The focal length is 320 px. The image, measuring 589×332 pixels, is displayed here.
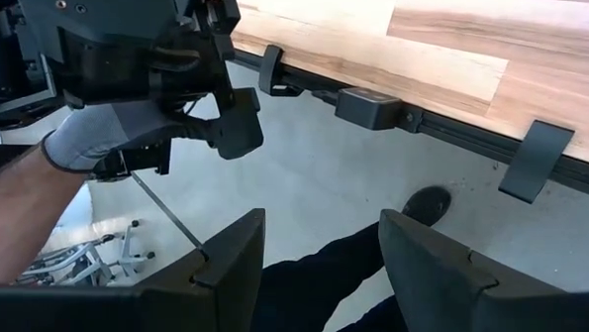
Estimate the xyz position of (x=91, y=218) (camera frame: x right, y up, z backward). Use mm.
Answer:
(-2767, -716, -4329)

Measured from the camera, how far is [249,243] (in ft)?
0.264

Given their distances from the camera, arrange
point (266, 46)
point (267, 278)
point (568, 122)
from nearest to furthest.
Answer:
point (568, 122)
point (266, 46)
point (267, 278)

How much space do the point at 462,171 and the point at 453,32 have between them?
0.894 m

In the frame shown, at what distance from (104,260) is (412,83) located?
408.6 cm

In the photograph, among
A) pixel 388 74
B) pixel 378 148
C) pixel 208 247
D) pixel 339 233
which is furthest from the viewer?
pixel 339 233

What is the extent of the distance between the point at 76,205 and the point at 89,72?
4852mm

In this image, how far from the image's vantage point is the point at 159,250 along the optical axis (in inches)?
118.37

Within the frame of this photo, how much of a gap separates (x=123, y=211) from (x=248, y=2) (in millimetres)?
3660

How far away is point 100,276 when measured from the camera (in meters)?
2.896

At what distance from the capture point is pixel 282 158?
5.425 feet

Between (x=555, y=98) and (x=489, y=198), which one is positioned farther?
(x=489, y=198)

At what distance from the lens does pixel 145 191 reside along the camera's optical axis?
304.0cm

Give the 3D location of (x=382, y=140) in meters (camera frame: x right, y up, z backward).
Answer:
(0.340, 0.099, -1.243)

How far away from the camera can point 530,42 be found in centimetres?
24.0

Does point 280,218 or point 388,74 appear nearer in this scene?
point 388,74

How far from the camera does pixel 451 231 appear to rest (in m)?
1.109

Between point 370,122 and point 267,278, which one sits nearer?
point 370,122

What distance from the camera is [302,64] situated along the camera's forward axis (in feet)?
1.287

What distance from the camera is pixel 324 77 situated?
37.3 centimetres

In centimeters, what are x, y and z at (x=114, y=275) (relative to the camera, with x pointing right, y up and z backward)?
(-190.5, -115.2, -335.8)

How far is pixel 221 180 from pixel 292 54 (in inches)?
69.68

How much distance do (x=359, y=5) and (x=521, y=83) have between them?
0.170m
